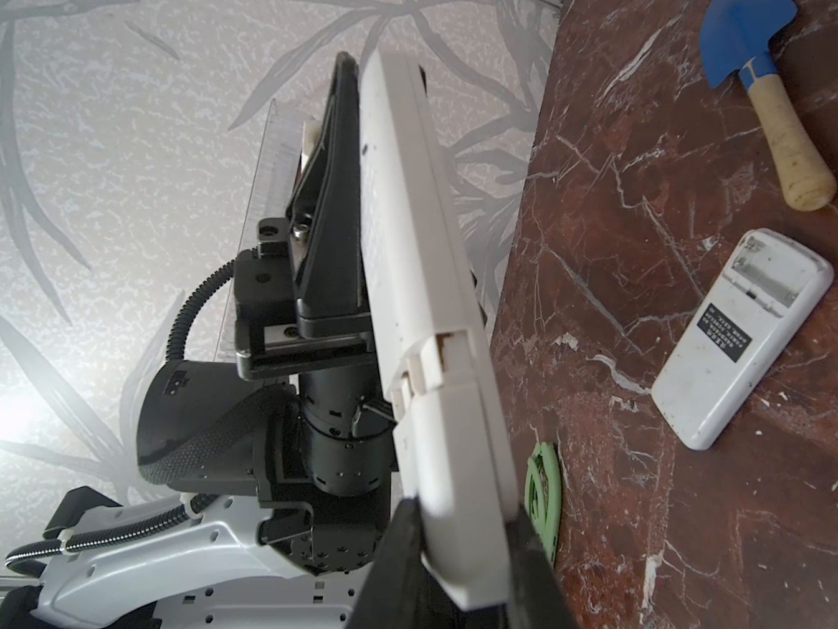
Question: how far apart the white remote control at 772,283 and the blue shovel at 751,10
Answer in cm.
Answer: 19.2cm

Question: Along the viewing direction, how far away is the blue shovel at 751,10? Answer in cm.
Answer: 30.0cm

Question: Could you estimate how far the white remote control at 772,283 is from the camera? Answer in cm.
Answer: 24.4cm

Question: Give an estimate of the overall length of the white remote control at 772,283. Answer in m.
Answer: 0.132m

